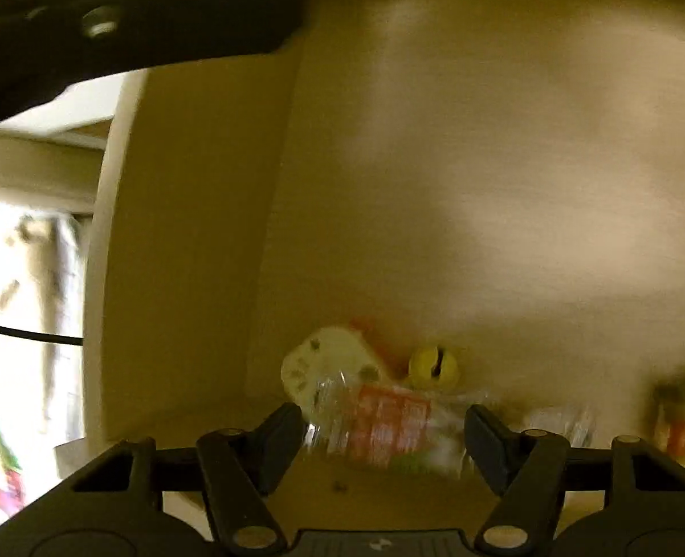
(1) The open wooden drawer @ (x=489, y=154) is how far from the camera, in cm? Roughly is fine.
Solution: Approx. 16 centimeters.
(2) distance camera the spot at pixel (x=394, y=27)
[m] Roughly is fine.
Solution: Approx. 0.18 meters.
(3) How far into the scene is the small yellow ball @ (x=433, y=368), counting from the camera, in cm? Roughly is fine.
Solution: Approx. 16 centimeters.
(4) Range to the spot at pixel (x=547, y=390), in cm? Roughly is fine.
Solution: Approx. 15 centimeters.
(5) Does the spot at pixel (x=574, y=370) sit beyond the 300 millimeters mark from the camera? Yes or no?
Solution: No.
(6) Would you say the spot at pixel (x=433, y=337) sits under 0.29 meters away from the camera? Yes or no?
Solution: Yes.
